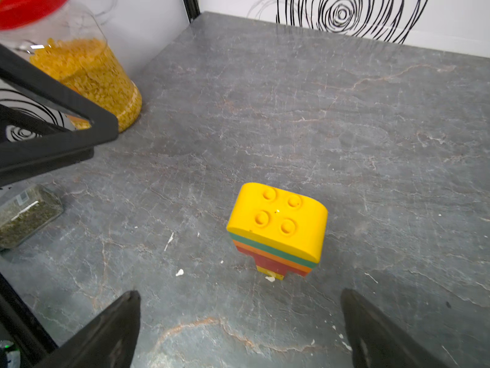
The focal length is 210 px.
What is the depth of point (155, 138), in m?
0.384
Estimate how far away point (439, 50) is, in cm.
40.3
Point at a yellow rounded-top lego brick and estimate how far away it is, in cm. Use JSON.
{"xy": [277, 218], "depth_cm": 12.7}
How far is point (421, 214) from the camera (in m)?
0.264
